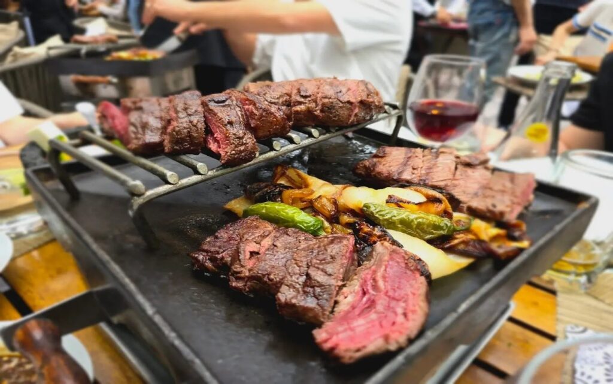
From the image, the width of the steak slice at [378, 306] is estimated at 4.8 cm.
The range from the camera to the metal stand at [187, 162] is 34.6 cm.
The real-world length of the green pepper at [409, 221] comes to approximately 7.1 cm.
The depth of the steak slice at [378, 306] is 29.2 cm.
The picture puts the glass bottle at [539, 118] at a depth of 58.8 cm.
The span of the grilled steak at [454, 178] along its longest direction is 13.7 cm.
